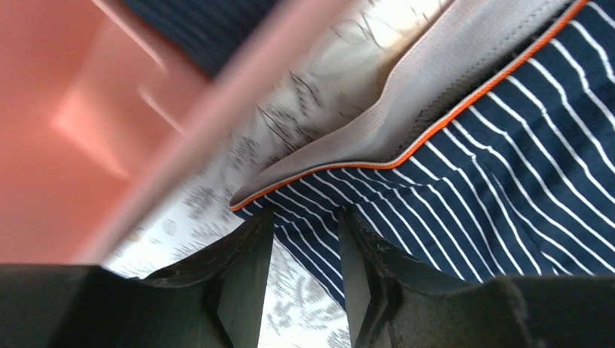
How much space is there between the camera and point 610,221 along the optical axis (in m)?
0.126

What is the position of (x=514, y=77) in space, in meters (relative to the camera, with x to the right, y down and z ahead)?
(0.069, -0.032, 0.107)

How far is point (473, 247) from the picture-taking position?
144 millimetres

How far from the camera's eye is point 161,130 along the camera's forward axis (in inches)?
5.82

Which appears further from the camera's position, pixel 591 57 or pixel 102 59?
pixel 102 59

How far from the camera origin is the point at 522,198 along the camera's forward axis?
13.0 centimetres

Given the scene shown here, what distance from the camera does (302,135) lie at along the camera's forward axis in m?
0.135

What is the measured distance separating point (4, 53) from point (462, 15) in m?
0.181

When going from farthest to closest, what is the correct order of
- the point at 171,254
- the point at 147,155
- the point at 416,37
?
the point at 171,254, the point at 147,155, the point at 416,37

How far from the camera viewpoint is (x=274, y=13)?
11.4 cm

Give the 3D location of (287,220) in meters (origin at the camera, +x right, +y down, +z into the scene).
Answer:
(-0.010, 0.022, 0.152)

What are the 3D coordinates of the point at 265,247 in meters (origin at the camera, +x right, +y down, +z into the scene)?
(-0.017, 0.030, 0.132)

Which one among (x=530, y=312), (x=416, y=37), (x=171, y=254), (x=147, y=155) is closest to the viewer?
(x=530, y=312)

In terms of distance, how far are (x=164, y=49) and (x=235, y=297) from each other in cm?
10.1

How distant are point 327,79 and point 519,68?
0.210 ft

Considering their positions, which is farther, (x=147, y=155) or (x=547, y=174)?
(x=147, y=155)

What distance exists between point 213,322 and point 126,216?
14.7 centimetres

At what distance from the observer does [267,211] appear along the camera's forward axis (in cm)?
13.7

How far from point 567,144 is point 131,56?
0.171 meters

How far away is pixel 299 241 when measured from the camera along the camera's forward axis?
15.8cm

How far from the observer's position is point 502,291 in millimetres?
32

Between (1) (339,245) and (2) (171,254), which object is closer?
(1) (339,245)

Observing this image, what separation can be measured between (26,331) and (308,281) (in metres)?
0.159
